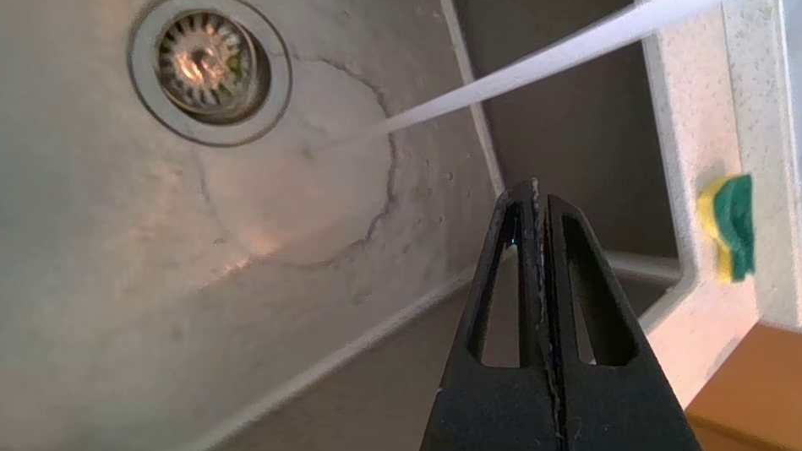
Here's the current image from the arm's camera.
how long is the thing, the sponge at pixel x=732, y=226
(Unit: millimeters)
Approximately 99 millimeters.
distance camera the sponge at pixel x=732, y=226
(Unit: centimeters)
Roughly 48.8 centimeters.
